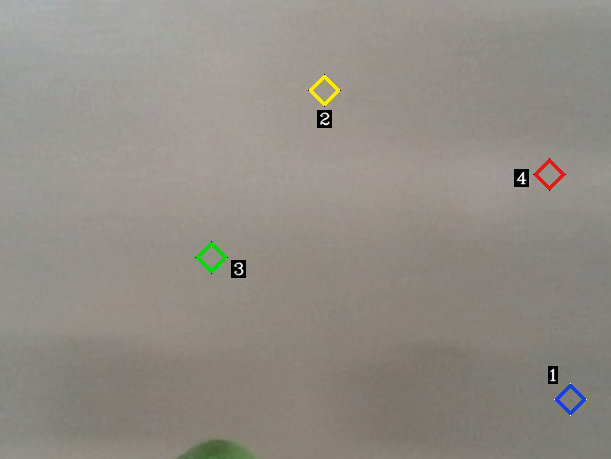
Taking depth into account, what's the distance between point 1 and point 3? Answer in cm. Roughly 10.8 cm in a straight line.
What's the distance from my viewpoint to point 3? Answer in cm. 22.5 cm or so.
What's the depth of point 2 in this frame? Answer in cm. It's roughly 21.1 cm from the lens.
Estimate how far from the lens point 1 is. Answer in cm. Around 23.0 cm.
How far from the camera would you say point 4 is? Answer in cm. It's about 21.4 cm away.
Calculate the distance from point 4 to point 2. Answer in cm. Looks like 6.2 cm.
